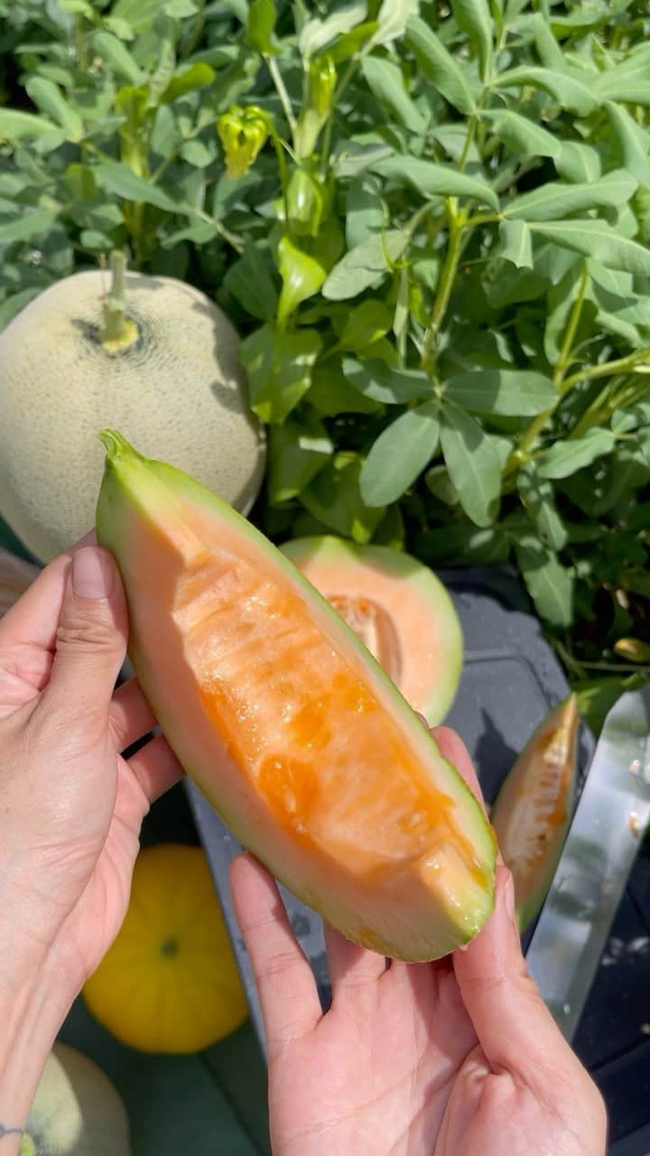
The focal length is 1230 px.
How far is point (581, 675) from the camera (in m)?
0.460
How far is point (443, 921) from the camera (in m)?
0.298
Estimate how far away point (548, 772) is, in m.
0.400
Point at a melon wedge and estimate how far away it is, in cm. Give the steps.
Location: (292, 718)
Opposite edges: (102, 436), (458, 945)
Size in pixels = sqrt((458 - 102)^2 + (945 - 436)^2) = 621 px
Real size ≈ 16.5 cm
Depth = focal length * real size / size in pixels = 1230 * 16.5 / 621 = 32.7 cm
